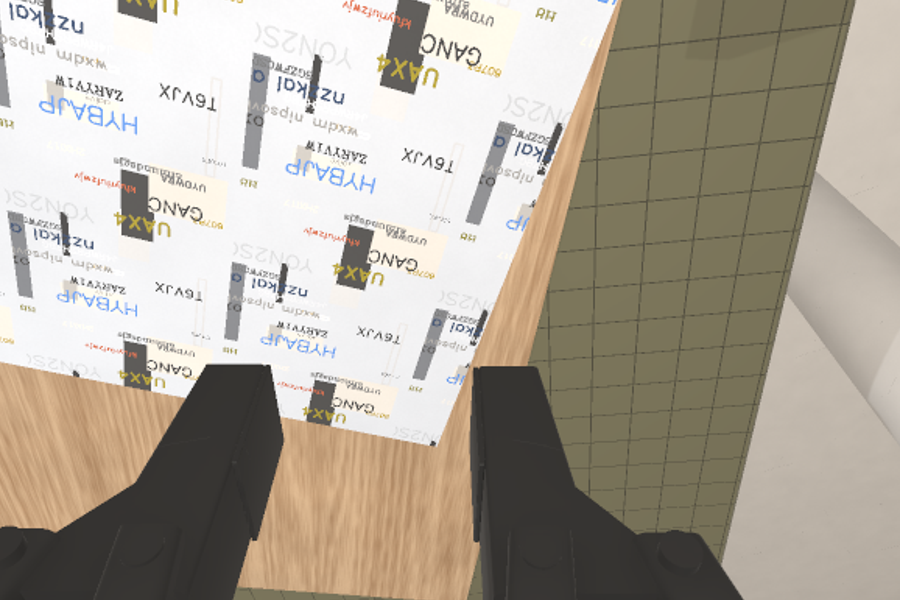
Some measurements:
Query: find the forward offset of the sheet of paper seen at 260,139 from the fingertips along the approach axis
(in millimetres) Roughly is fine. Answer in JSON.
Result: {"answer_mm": 101}
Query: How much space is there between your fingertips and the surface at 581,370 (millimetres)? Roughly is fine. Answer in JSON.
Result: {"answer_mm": 147}
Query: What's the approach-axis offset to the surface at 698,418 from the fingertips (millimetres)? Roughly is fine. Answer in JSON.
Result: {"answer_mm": 102}
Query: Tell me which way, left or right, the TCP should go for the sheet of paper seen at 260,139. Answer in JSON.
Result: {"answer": "left"}
